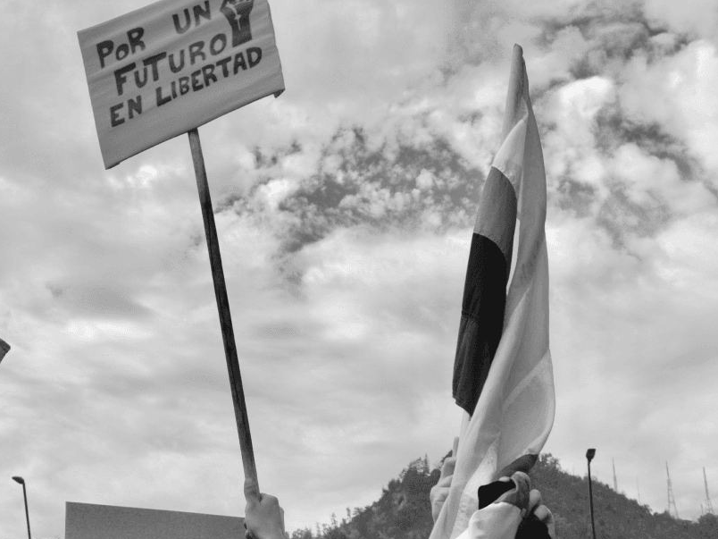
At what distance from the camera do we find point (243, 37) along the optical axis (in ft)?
12.4

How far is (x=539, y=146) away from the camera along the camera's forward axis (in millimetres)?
4256

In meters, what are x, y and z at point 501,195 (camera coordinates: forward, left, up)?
(3.98, -0.53, 0.28)

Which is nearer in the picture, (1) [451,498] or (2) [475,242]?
(1) [451,498]

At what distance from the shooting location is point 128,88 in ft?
12.4

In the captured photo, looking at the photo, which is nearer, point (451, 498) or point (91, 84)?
point (451, 498)

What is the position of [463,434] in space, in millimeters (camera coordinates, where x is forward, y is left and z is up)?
(3465, -339, -543)

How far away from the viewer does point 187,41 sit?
3.79m

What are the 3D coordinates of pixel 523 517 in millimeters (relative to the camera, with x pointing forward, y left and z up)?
(2709, -418, -634)

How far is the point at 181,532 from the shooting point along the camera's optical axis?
4.87 meters

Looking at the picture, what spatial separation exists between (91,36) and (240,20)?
572mm

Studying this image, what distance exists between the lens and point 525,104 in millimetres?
4352

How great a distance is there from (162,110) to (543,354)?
63.2 inches

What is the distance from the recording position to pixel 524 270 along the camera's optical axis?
12.6 ft

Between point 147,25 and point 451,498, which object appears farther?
point 147,25

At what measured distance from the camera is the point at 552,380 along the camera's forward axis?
3.57 meters

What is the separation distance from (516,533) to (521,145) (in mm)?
1926

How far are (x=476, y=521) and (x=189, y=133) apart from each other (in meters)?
1.80

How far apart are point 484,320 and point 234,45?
1344 mm

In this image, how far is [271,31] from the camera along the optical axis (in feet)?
12.5

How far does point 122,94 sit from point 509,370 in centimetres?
171
